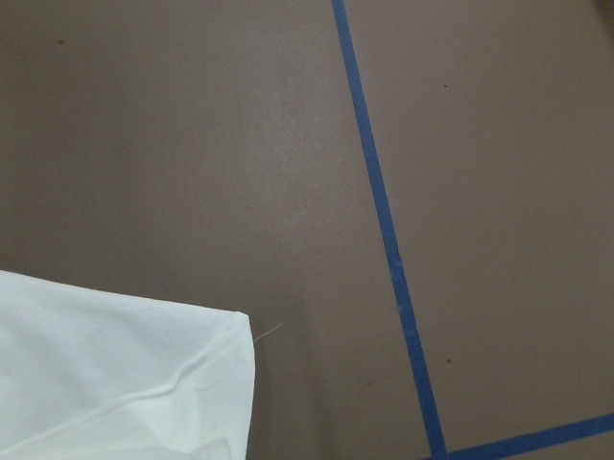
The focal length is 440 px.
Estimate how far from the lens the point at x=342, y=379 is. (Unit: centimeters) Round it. 27 cm.
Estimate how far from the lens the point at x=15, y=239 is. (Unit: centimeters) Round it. 27 cm.
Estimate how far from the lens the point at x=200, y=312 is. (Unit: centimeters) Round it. 27 cm.
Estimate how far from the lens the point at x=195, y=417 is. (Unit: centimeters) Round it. 25 cm.
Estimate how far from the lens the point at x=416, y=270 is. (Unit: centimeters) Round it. 30 cm.
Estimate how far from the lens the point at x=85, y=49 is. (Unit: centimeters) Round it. 32 cm.
